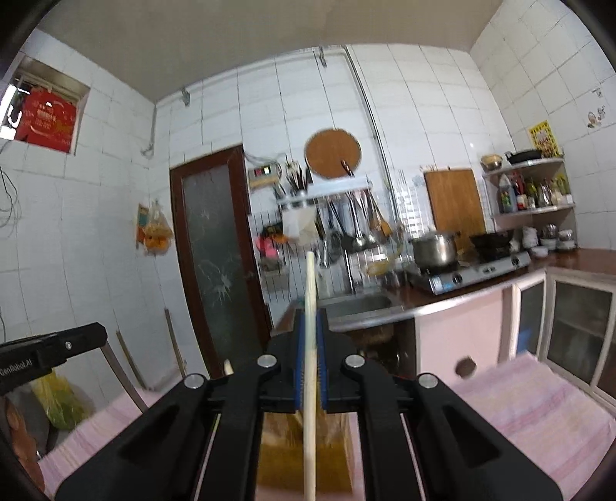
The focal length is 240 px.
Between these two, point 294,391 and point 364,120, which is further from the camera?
point 364,120

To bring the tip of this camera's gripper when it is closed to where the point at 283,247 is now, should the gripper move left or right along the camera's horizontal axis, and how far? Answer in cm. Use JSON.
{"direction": "left", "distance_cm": 16.1}

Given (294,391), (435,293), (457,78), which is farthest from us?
(457,78)

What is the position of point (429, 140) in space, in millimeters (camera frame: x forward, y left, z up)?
(1415, -871, 814)

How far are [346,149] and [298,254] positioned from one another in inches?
30.05

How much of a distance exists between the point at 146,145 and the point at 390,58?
7.242ft

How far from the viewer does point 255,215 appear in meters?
1.538

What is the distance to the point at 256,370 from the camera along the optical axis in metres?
0.072

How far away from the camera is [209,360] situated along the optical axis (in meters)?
1.644

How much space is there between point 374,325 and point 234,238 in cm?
109.2

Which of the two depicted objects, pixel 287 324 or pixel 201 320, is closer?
pixel 287 324

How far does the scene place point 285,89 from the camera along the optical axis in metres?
1.487

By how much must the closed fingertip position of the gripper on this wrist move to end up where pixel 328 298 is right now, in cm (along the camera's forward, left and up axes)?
(127.0, -11.9, -23.3)

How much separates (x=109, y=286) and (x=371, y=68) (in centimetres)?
246.5

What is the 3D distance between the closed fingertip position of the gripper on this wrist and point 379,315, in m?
0.896

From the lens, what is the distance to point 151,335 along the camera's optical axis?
1.404m

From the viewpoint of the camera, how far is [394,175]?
144.2 centimetres

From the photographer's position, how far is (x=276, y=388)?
0.068 meters

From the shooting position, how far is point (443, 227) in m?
1.404

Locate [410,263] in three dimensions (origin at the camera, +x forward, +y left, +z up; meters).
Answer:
(1.404, -0.640, -0.066)

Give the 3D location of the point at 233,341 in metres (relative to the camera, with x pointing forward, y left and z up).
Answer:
(1.626, 0.566, -0.659)

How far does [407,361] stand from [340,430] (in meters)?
0.988

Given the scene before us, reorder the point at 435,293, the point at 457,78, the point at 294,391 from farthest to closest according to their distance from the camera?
the point at 457,78 > the point at 435,293 > the point at 294,391

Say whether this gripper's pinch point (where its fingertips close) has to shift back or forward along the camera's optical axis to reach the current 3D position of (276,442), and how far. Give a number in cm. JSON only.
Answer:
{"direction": "forward", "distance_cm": 7.4}

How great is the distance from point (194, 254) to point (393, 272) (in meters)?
1.394

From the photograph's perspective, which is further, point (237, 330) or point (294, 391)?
point (237, 330)

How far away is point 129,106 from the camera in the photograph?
127.2cm
